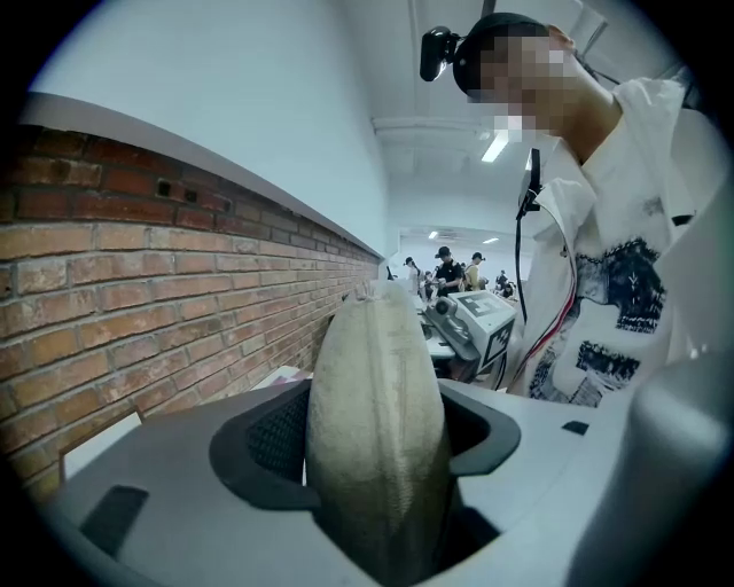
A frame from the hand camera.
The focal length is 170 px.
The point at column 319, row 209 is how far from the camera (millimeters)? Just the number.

683

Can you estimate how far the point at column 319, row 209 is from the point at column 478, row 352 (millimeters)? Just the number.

753

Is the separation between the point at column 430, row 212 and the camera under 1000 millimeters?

Nope

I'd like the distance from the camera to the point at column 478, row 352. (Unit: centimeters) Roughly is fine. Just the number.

16

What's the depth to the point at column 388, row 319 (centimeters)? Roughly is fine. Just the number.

9

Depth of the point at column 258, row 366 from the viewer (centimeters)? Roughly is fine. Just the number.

57

